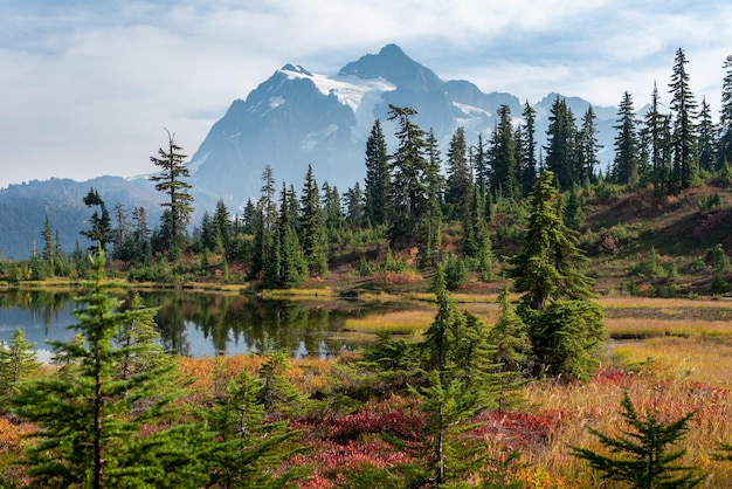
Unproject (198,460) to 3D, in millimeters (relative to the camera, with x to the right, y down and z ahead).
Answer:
(-1057, 1358, 3238)

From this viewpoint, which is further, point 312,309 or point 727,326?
point 312,309

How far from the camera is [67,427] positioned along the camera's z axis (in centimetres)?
300

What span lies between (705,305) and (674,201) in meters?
30.8

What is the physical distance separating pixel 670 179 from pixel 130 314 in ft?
233

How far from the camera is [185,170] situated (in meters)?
69.6

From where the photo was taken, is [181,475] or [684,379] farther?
[684,379]

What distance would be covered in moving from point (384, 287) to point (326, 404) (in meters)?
45.6

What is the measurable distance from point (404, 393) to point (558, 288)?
23.6 feet

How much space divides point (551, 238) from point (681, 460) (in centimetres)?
1029

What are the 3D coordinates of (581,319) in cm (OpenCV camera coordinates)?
(562, 196, 1339)

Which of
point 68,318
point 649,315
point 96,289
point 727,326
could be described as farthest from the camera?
point 68,318

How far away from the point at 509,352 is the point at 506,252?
56978 millimetres

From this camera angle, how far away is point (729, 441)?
25.1 ft

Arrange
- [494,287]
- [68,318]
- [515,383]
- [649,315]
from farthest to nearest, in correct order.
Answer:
[494,287] > [68,318] > [649,315] > [515,383]

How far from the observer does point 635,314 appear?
3294cm

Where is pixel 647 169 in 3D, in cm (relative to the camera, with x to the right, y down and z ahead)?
(4272, -1146, 7812)

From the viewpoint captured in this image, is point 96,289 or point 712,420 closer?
point 96,289

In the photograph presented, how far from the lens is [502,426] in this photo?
8.94 m

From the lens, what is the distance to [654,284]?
45281 millimetres

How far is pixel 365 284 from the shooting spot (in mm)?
58938

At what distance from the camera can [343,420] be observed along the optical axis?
33.2ft

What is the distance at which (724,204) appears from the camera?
55.0m
